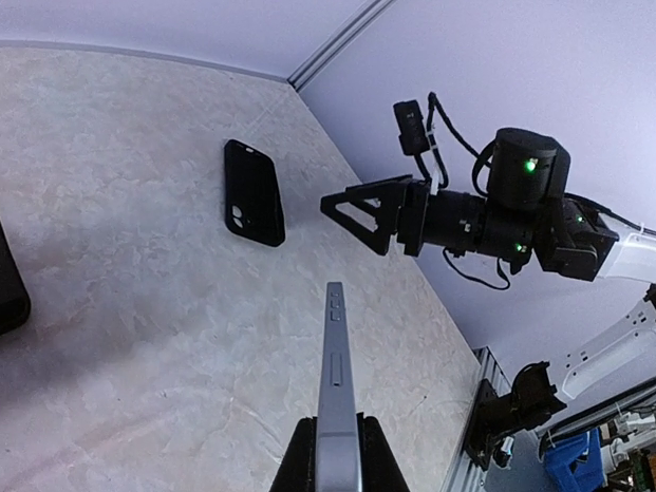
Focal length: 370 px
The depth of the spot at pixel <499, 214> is 321 millimetres.
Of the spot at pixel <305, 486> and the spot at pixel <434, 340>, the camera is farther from the spot at pixel <434, 340>.
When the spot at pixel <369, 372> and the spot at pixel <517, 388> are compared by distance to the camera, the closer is the spot at pixel <369, 372>.
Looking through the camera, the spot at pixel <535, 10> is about 545 millimetres away.
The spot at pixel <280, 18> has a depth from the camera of 589 millimetres.
